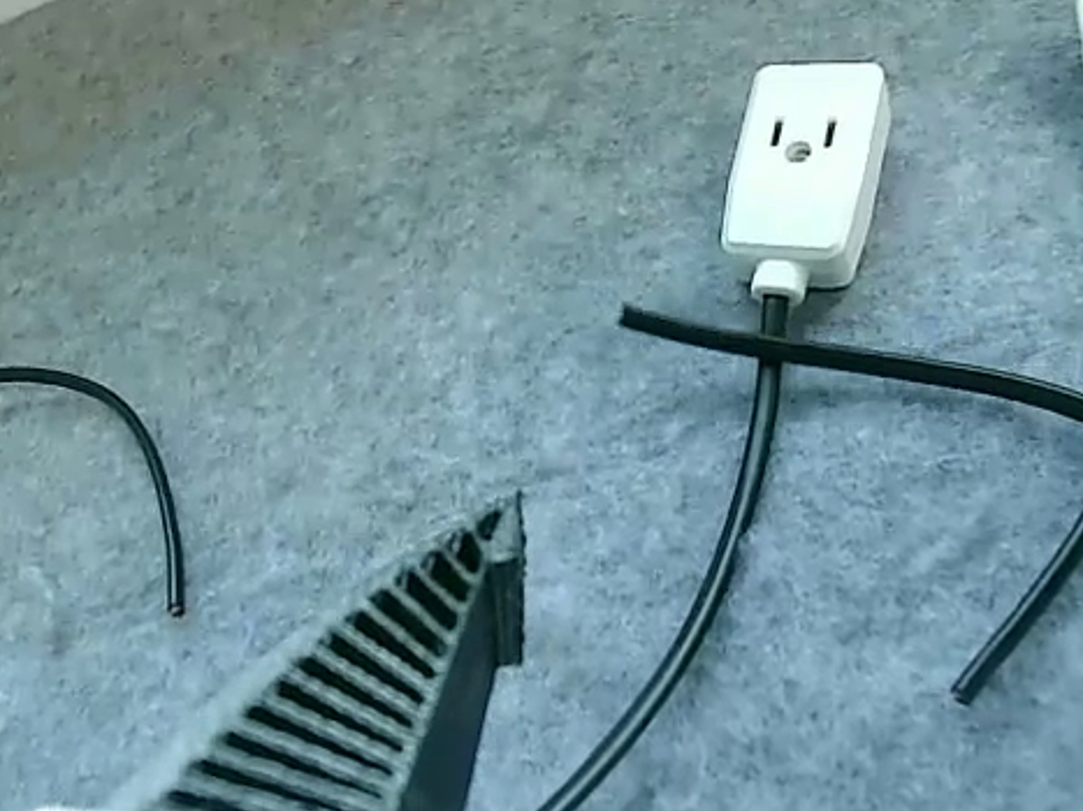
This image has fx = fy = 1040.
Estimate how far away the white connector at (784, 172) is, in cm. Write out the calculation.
Real span ~ 3.2 cm
Opposite edges: (733, 162), (876, 191)
Apparent span = sqrt((876 - 733)**2 + (191 - 162)**2) = 146 px
Depth = focal length * real span / apparent span = 1040 * 3.2 / 146 = 22.8 cm
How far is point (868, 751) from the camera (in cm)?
17.9
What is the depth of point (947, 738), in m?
0.18
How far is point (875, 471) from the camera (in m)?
0.20
